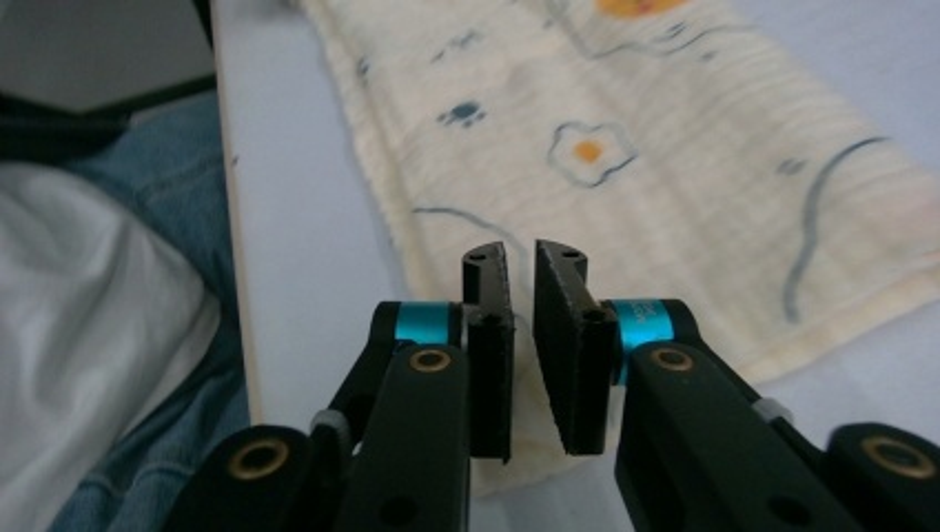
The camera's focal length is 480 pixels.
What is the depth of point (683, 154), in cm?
15.8
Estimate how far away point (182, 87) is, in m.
1.228
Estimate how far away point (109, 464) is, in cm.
20.7
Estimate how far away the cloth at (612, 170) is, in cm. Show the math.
Actual size ≈ 15.6 cm
Opposite edges: (396, 248), (833, 92)
Apparent size = √((833 - 396)² + (248 - 92)²) = 464 px
Depth = focal length · actual size / apparent size = 480 · 15.6 / 464 = 16.1 cm
